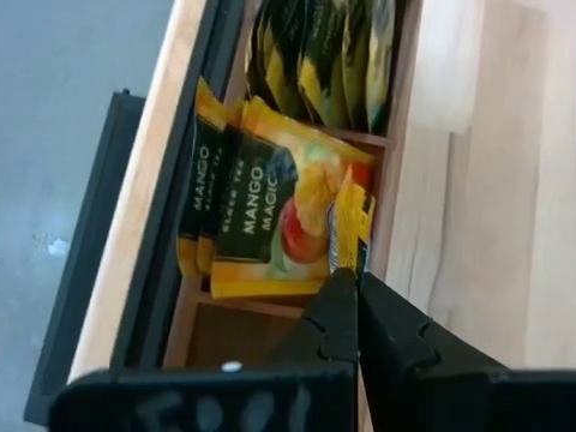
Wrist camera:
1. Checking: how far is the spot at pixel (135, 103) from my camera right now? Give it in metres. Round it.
0.57 meters
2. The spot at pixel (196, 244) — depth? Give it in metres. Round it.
0.13 meters
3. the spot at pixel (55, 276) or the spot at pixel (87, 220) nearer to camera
The spot at pixel (87, 220)
